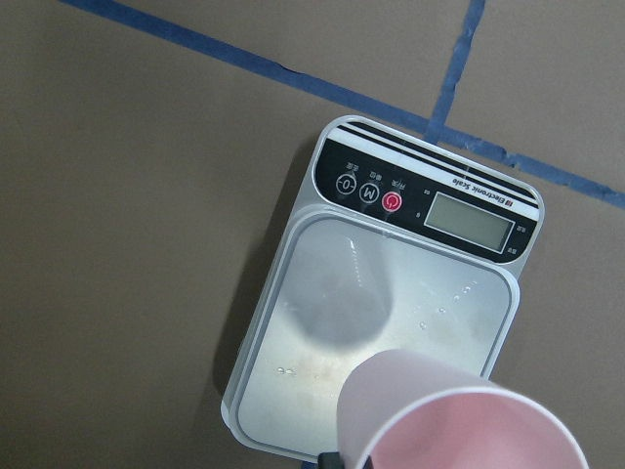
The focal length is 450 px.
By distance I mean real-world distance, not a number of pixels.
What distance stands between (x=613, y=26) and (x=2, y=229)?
1.277 ft

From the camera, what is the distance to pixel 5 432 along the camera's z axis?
0.928ft

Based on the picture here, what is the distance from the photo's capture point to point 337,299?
0.259 m

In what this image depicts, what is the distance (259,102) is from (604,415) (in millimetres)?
332

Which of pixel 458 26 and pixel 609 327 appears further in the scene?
pixel 609 327

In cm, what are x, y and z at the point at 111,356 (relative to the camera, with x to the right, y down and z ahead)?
(-12.5, 7.4, 28.2)

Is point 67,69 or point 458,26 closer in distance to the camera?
point 67,69

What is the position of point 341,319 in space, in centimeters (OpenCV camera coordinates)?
(1.6, 4.8, 26.1)

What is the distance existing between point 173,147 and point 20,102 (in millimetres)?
85

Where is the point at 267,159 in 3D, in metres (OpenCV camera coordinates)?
(-0.027, -0.046, 0.271)

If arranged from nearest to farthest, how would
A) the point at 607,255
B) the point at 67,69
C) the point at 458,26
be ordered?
the point at 67,69 < the point at 458,26 < the point at 607,255

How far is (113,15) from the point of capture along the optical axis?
24.8cm

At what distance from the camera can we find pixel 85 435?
11.38 inches

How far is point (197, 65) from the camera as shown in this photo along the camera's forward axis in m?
0.258

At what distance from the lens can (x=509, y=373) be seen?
12.53 inches

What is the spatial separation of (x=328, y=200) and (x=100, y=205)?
0.437 feet

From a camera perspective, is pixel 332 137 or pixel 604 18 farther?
pixel 604 18

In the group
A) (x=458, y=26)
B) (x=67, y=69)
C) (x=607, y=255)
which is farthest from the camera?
(x=607, y=255)

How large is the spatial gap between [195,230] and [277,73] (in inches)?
4.09

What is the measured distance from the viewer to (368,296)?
0.261 meters

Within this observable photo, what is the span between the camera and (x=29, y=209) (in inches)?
10.28

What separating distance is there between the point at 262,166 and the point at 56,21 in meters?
0.135

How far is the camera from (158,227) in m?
0.271
